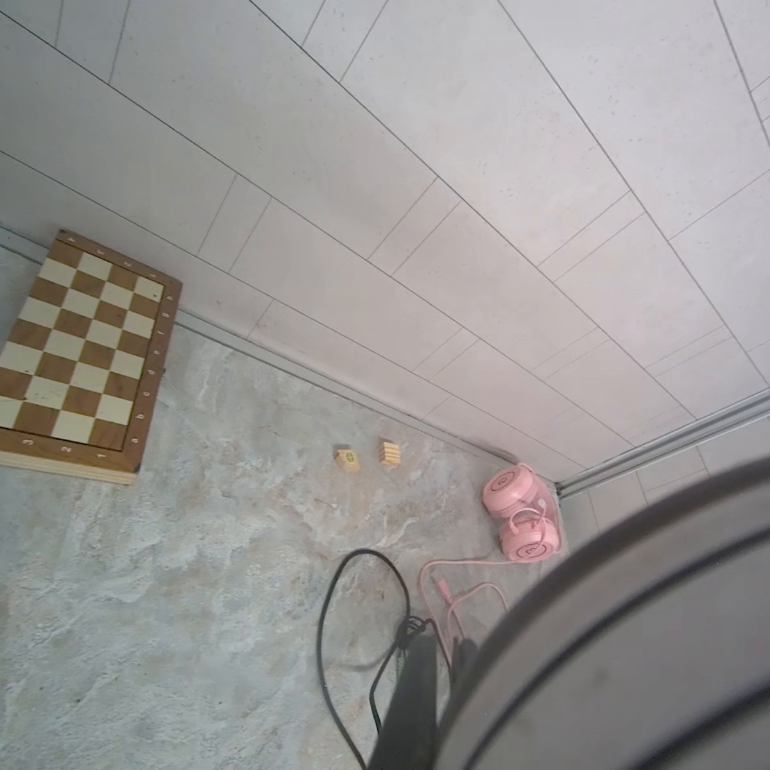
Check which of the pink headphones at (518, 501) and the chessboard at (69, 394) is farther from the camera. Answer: The pink headphones
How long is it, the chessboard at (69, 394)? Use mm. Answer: 241 mm
